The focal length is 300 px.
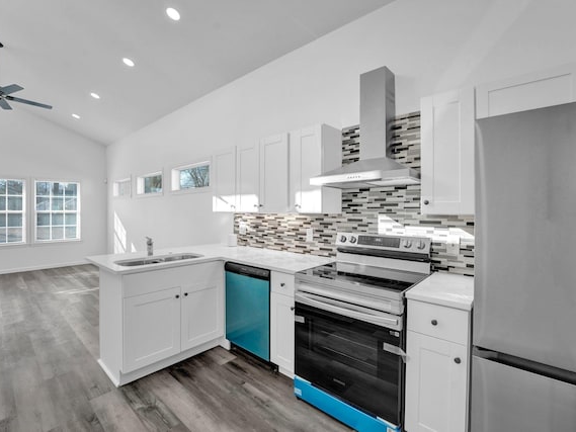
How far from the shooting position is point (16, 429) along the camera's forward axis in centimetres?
193

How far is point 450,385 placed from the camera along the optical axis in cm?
160

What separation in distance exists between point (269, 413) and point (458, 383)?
1.27 metres

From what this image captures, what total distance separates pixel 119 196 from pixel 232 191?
5206mm

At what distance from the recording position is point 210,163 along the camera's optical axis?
418 cm

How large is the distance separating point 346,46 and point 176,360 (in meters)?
3.38

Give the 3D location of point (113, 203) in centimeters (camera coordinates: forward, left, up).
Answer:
(759, 449, 32)

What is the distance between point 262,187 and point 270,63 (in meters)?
1.59

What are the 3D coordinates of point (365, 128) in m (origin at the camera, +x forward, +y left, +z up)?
(2.41, -0.63, 0.71)

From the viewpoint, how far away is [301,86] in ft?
10.5

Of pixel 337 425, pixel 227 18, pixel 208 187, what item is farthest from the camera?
pixel 208 187

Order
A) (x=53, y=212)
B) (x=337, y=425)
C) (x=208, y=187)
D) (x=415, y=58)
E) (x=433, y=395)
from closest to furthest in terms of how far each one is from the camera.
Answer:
(x=433, y=395) < (x=337, y=425) < (x=415, y=58) < (x=208, y=187) < (x=53, y=212)

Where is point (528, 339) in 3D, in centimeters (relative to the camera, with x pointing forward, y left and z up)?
(132, -107, -55)

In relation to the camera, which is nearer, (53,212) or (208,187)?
(208,187)

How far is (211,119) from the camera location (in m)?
4.40

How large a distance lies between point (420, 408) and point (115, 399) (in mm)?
2166

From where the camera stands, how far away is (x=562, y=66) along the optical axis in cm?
152

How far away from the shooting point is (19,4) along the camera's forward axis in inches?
133

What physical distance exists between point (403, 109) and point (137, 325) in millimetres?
2817

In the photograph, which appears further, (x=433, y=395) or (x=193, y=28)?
(x=193, y=28)

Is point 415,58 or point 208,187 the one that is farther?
point 208,187

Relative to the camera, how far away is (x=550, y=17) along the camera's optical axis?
6.06 feet

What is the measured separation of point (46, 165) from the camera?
7.02m
